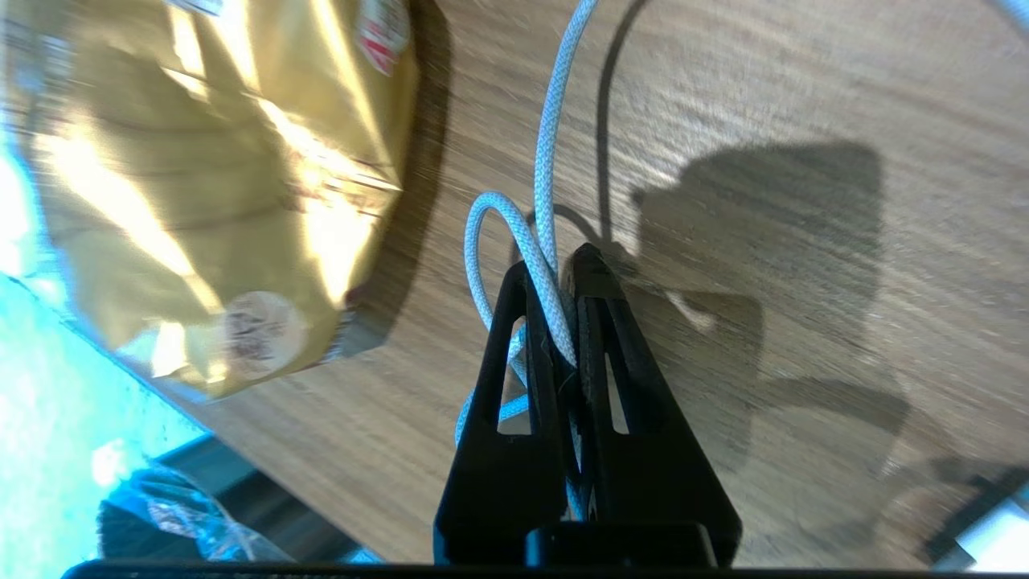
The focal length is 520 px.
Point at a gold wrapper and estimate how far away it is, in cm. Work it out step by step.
Position in the image: (215, 121)
Opposite edges: (39, 199), (396, 199)
Span in pixels = 396 - 39 = 357 px
Real span ~ 9.5 cm
Distance from the camera = focal length * real span / span in pixels = 520 * 9.5 / 357 = 13.8 cm
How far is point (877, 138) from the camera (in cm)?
13.2
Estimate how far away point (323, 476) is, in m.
0.215
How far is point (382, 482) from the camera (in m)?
0.205
